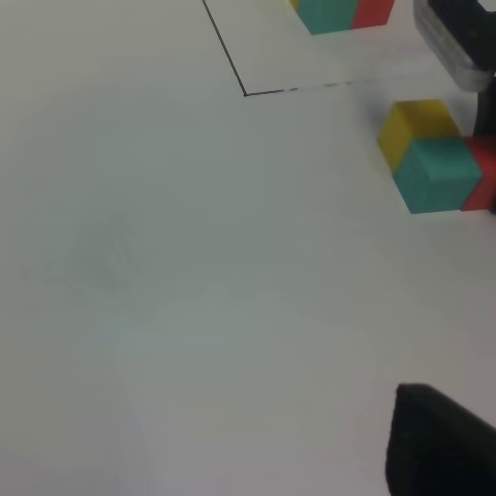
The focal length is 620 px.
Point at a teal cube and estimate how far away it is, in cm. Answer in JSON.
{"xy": [439, 176], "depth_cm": 44.1}
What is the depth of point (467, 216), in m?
0.469
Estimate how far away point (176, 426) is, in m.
0.367
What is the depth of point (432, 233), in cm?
45.9
